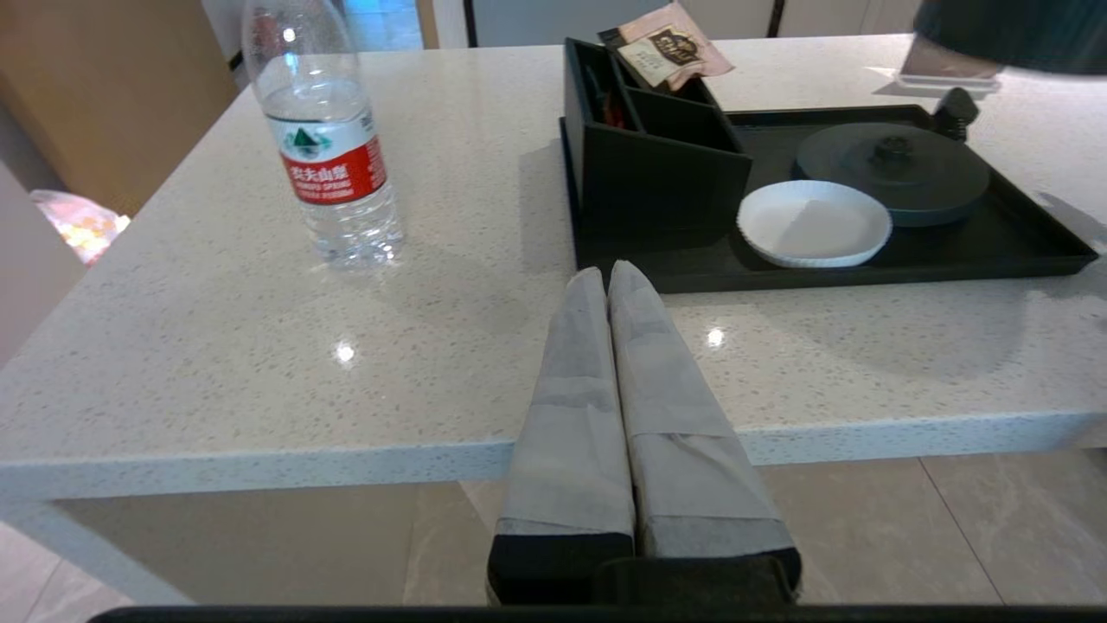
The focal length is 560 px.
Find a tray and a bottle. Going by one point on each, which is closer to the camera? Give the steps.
Tray: at (1008, 243), depth ≈ 41.1 cm
Bottle: at (297, 50), depth ≈ 27.4 cm
Depths: 27.4 < 41.1
Answer: bottle
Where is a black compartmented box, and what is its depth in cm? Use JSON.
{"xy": [662, 171], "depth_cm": 37.3}
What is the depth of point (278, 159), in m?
0.530
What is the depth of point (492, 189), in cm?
48.0
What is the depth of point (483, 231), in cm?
43.8
